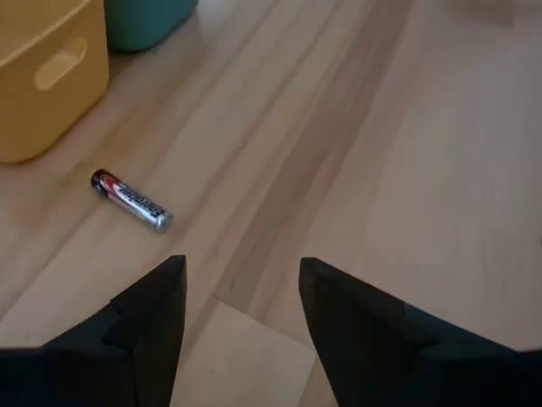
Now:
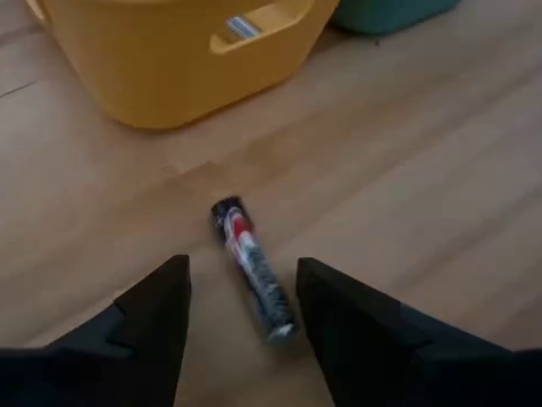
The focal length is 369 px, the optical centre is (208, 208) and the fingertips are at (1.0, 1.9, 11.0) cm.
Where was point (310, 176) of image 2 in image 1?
[144, 142]
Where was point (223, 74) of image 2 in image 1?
[56, 102]
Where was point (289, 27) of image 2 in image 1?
[82, 61]
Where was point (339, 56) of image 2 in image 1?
[134, 68]
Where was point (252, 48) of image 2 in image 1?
[65, 80]
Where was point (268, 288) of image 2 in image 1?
[142, 203]
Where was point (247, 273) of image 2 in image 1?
[127, 203]
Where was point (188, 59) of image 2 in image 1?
[28, 99]
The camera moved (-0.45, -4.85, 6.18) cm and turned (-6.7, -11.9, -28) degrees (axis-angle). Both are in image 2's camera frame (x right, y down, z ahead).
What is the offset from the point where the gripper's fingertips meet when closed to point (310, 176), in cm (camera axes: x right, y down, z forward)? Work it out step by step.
Match in image 1: (144, 142)
Lens distortion: small
With the camera's turn undone = (144, 142) rotated by (6.7, 11.9, 28) degrees = (268, 94)
Shift in y = 94 − 176 = -82 px
Pixels from centre = 94 − 208 = -114 px
Depth = (focal length × move down − pixels from centre × move ahead) / shift = (369 × (-4.85) − (-114) × 6.18) / (-82) = (-1789.65 − (-704.52)) / (-82) = -1085.13 / (-82) = 13.2 cm
Right of the camera = (x − centre x) × depth / focal length = (310 − 208) × 13.2 / 369 = 3.6 cm
Down from the camera = (y − centre y) × depth / focal length = (176 − 208) × 13.2 / 369 = -1.1 cm
Offset = (right, down, depth) − fingertips = (3.6, -1.1, 13.2) − (1.0, 1.9, 11.0) = (2.6, -3.0, 2.2) cm
Is that point where the fingertips would close? no
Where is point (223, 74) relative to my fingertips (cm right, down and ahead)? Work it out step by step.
Match in image 1: (56, 102)
Lens distortion: small
With the camera's turn undone = (56, 102) rotated by (6.7, 11.9, 28) degrees = (208, 19)
Shift in y = 19 − 74 = -55 px
Pixels from centre = 19 − 208 = -189 px
Depth = (focal length × move down − pixels from centre × move ahead) / shift = (369 × (-4.85) − (-189) × 6.18) / (-55) = (-1789.65 − (-1168.02)) / (-55) = -621.63 / (-55) = 11.3 cm
Right of the camera = (x − centre x) × depth / focal length = (223 − 208) × 11.3 / 369 = 0.5 cm
Down from the camera = (y − centre y) × depth / focal length = (74 − 208) × 11.3 / 369 = -4.1 cm
Offset = (right, down, depth) − fingertips = (0.5, -4.1, 11.3) − (1.0, 1.9, 11.0) = (-0.5, -6.0, 0.3) cm
Is that point where the fingertips would close? no
